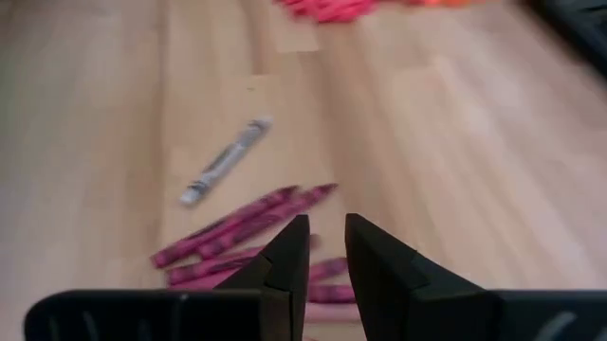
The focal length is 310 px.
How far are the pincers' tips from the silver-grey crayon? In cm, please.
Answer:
11.7 centimeters
